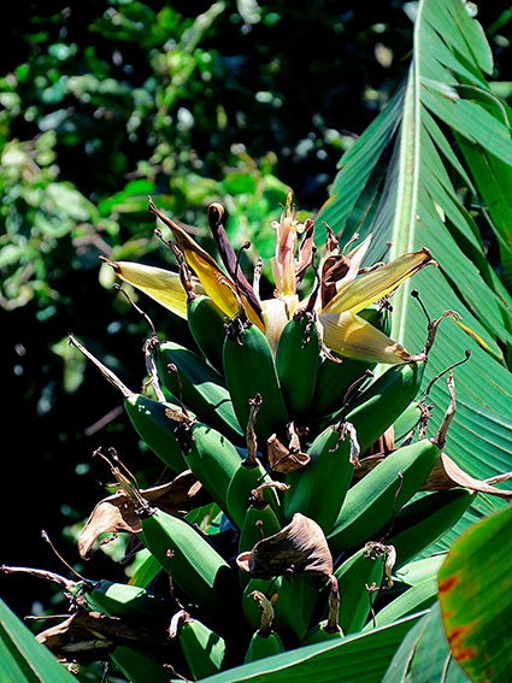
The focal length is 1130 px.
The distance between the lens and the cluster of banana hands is 78.8 cm.
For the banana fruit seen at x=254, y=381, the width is 3.4 cm.
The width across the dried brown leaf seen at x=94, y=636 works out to 3.2 cm.
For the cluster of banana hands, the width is 28.7 cm.
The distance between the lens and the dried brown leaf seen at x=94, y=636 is 75.5 cm.
